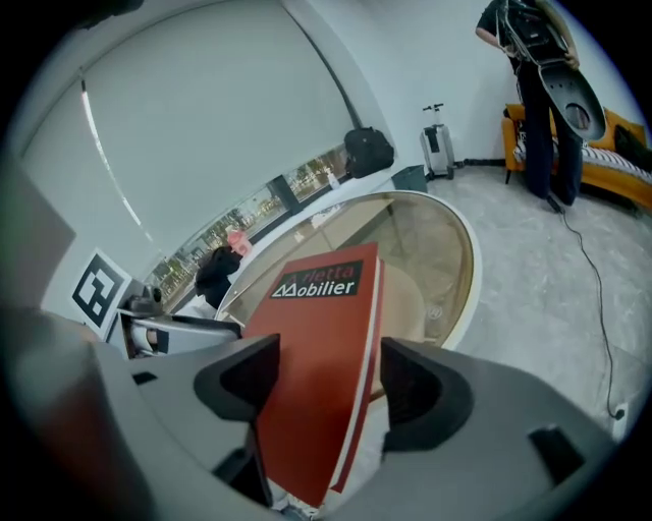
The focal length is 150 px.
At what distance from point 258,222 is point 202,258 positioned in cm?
45.4

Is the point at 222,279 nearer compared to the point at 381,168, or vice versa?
the point at 222,279

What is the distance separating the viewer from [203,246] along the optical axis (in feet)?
2.906

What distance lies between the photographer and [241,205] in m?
0.944

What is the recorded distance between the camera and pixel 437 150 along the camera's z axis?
113.5 centimetres

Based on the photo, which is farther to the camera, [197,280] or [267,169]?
[267,169]

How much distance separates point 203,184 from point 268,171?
399 mm

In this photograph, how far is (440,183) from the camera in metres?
1.272

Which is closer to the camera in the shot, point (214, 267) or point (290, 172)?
point (214, 267)

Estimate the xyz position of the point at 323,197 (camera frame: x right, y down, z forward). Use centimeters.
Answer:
(-3.3, -47.9, 110.2)

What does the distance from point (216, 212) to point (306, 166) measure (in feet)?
2.560

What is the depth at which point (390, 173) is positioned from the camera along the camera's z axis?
1079mm

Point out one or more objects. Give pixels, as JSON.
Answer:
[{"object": "book", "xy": [316, 346]}]

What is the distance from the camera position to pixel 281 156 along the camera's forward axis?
0.873 m

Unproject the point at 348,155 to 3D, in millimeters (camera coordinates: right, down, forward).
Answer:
(163, -828, 1047)

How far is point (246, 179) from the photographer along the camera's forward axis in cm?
80.0

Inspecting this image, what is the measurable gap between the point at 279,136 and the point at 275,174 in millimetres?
266

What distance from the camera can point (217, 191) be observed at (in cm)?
73.0
